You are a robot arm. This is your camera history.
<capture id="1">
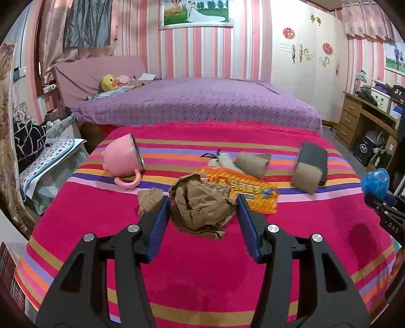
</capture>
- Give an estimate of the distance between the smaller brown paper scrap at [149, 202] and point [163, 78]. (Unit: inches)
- 118.8 inches
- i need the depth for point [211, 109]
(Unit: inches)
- 37.1 inches
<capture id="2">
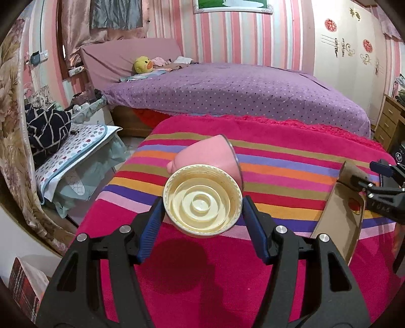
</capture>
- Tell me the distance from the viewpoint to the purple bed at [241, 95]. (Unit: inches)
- 31.7 inches
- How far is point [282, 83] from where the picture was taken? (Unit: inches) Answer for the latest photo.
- 32.9 inches
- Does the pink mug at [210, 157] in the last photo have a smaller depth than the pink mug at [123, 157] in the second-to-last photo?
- Yes
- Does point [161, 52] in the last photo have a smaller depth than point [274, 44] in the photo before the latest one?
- No
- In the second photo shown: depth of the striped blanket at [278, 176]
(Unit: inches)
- 8.5 inches
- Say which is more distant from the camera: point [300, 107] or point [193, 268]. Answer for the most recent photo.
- Point [300, 107]
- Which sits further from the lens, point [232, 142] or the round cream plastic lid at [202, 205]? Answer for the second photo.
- Point [232, 142]
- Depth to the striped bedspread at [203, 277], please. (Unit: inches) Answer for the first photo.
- 5.5 inches
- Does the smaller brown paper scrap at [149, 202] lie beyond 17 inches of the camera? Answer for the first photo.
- No
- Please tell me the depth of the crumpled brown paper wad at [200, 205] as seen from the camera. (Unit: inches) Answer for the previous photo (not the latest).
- 4.1 inches
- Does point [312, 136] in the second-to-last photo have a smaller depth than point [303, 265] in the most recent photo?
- No
